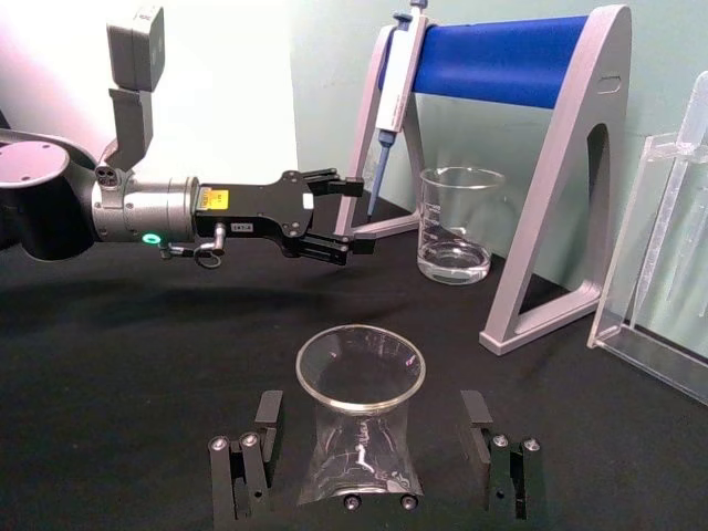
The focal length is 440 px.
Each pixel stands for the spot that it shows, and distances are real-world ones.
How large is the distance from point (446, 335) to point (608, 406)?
14.0 centimetres

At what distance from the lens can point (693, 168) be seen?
34.2 centimetres

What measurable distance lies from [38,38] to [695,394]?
109.5 cm

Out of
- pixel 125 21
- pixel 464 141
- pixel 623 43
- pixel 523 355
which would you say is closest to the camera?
pixel 125 21

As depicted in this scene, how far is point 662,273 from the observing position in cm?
39.2

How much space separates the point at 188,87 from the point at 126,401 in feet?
2.628

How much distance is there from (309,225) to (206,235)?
87 mm

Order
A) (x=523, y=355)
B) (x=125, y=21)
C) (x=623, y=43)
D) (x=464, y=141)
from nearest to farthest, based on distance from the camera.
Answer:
(x=125, y=21) → (x=623, y=43) → (x=523, y=355) → (x=464, y=141)

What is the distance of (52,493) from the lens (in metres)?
0.266

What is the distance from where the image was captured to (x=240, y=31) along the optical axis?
932 mm

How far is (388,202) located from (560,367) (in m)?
0.449

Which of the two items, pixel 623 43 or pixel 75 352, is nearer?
pixel 623 43

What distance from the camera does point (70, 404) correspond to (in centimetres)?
33.4

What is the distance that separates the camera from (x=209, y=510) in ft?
0.833

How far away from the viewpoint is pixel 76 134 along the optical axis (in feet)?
2.937

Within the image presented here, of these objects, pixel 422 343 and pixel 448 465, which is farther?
pixel 422 343

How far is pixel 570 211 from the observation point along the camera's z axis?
0.464m

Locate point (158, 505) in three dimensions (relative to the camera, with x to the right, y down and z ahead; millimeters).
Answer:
(-115, 143, 258)

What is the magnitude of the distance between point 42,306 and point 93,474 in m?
0.268

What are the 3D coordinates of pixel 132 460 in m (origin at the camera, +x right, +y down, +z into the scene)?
(-0.145, 0.130, 0.287)

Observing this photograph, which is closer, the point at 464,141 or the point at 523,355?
the point at 523,355

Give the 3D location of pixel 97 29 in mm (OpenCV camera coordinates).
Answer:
(-487, -455, 829)

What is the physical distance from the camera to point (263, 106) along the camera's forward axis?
3.359 ft
